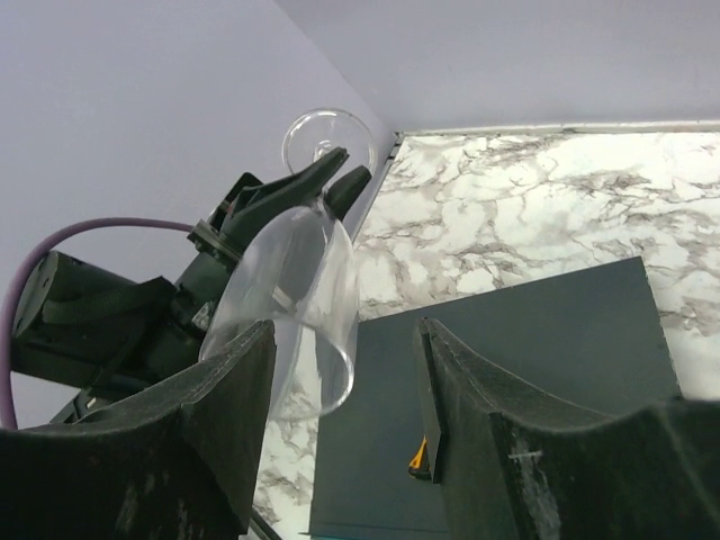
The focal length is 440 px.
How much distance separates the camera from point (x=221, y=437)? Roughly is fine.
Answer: Somewhere near 4 in.
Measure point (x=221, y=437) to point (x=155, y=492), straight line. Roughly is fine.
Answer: Roughly 1 in.
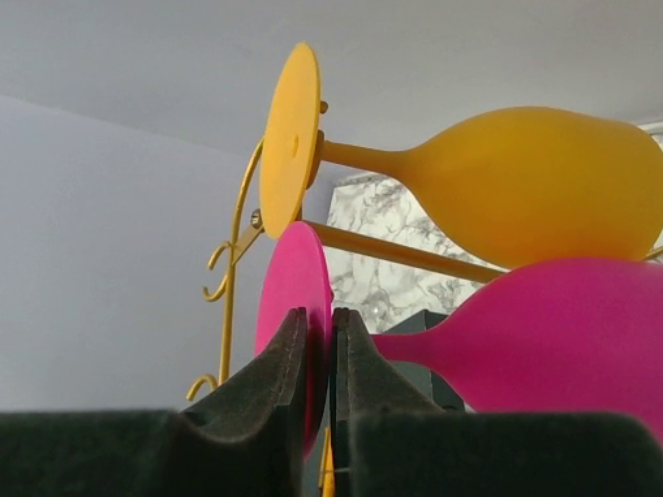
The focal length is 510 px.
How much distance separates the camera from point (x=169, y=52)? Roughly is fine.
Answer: Somewhere near 22 in.
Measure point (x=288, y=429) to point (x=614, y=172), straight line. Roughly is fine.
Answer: Roughly 7 in.
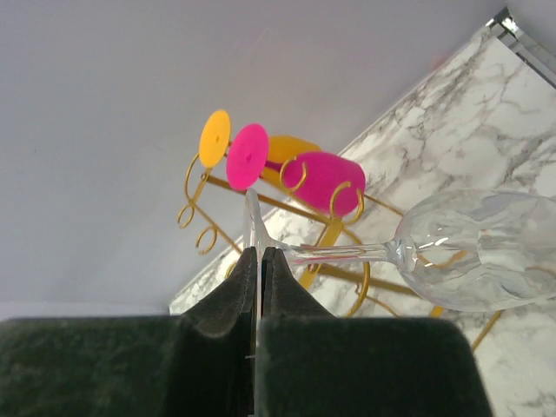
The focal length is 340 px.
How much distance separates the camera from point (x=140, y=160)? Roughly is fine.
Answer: Somewhere near 25 in.
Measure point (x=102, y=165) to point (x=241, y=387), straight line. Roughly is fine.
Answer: Roughly 26 in.
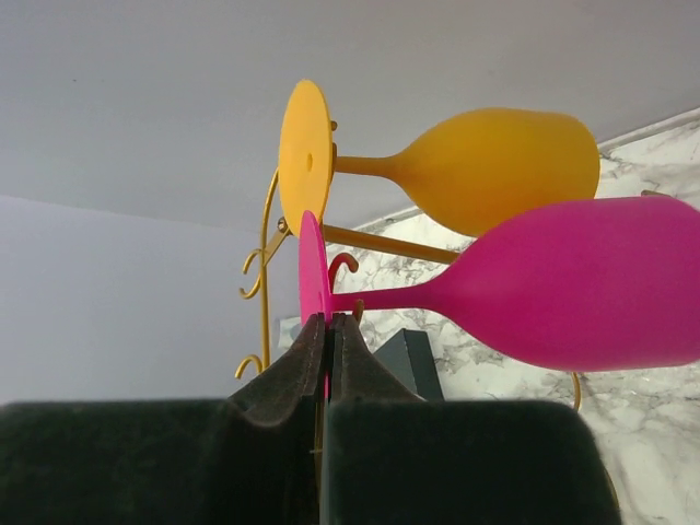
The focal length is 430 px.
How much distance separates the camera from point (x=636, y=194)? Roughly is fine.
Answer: Somewhere near 16 in.
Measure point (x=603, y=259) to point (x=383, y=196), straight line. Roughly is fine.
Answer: Roughly 24 in.
